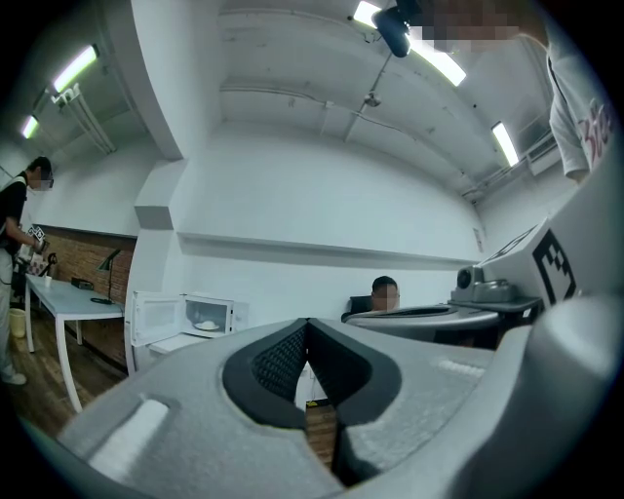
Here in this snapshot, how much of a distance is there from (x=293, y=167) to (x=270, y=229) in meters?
0.769

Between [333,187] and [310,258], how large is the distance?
2.597 feet

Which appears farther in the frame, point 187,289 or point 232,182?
point 232,182

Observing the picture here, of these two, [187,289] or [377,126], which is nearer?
[187,289]

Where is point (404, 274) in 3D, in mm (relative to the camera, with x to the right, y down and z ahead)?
(1108, 321, 1543)

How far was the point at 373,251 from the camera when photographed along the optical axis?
141.7cm

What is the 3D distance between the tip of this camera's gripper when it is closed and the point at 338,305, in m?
1.287

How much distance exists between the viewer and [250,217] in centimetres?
116.6

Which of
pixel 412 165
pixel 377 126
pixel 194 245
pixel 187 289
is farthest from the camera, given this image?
pixel 412 165

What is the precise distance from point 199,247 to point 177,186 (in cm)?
55.5

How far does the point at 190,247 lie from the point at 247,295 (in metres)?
0.693

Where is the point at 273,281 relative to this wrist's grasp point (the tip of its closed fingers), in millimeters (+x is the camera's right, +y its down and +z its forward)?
(-318, 237, 1104)

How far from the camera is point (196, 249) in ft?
3.710

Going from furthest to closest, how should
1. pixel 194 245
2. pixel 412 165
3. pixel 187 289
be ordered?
1. pixel 412 165
2. pixel 194 245
3. pixel 187 289

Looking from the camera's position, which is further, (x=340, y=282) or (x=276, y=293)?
(x=340, y=282)

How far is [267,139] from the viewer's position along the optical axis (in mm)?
1489

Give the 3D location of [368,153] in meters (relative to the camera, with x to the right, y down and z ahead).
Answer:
(0.845, -1.365, 1.846)

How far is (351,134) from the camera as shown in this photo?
168.8cm

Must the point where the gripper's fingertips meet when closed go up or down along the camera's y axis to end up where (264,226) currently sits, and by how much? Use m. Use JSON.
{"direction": "up", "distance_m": 0.223}

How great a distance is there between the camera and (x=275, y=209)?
1246 millimetres

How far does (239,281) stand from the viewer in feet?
3.769

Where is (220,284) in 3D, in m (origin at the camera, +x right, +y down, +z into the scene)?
(-0.745, 0.310, 1.103)

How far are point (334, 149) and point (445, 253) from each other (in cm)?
209.8

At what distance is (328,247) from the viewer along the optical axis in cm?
129.5

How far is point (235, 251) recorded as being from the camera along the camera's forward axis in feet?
3.970

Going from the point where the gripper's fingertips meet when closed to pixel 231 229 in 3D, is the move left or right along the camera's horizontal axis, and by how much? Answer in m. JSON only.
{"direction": "left", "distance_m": 0.639}

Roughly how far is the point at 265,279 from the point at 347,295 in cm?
76.1
